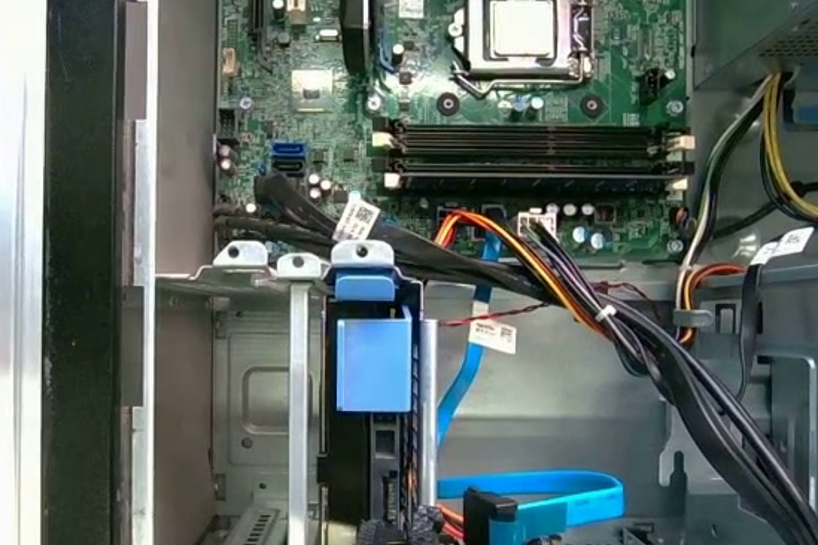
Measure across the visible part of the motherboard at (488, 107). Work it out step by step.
True size ≈ 24.1 cm
Edge pixels: (219, 107), (684, 107)
Apparent size = 684 - 219 = 465 px
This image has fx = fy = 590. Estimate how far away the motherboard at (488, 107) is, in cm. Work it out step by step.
Distance from the camera = focal length * true size / apparent size = 590 * 24.1 / 465 = 30.6 cm
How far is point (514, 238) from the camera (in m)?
0.26
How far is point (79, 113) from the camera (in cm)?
15.0
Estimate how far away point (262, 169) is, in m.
0.30
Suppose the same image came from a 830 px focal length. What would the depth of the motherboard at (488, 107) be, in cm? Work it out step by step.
Distance from the camera = focal length * true size / apparent size = 830 * 24.1 / 465 = 43.0 cm
